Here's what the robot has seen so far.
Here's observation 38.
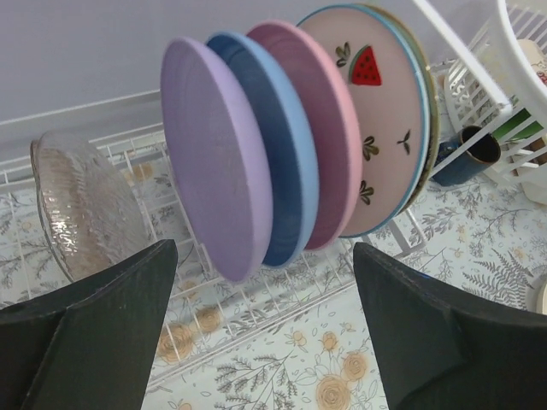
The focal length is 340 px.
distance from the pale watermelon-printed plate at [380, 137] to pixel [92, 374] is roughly 0.258 m
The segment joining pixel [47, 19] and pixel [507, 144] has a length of 0.604 m.
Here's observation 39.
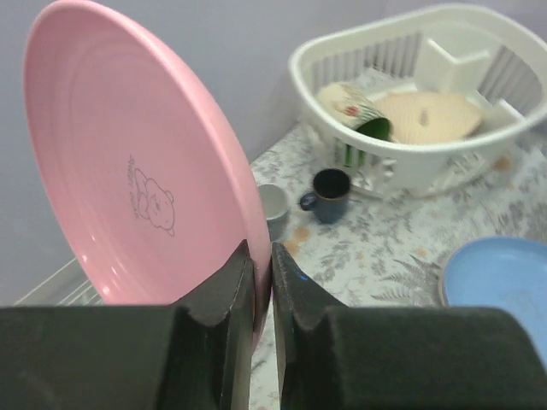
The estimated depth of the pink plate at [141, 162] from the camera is 0.188 m.
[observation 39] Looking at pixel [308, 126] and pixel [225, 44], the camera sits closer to pixel [225, 44].
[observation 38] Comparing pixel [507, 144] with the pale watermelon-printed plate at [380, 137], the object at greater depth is pixel [507, 144].
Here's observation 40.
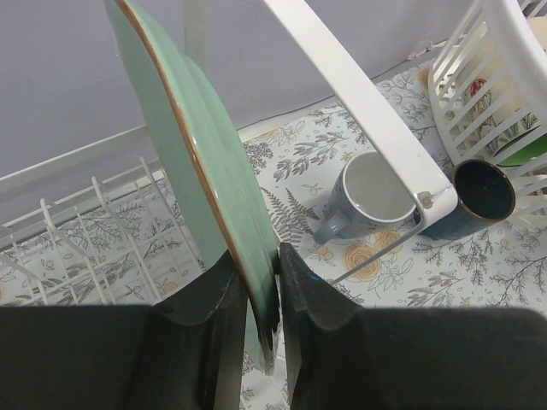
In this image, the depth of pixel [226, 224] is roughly 0.105 m.
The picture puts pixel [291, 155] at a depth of 0.386 m.
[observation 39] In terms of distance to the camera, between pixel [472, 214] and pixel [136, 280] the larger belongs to pixel [472, 214].
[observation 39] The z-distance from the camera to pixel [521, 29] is 0.567 m.
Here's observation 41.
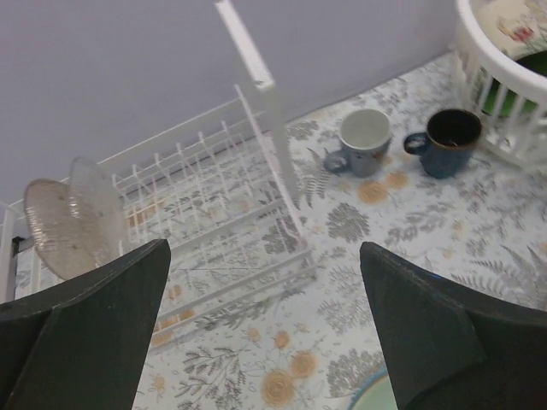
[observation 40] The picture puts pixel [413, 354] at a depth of 0.031 m.
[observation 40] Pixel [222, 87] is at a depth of 0.331 m.
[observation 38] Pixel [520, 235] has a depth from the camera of 0.510 m.
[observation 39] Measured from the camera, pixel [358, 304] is 0.495 m away.
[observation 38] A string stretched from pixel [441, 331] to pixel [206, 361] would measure 0.324 m.
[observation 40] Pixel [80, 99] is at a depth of 0.258 m.
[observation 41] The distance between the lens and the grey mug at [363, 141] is 0.449 m.
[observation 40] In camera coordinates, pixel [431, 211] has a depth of 0.089 m.
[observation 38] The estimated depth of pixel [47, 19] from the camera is 0.286 m.
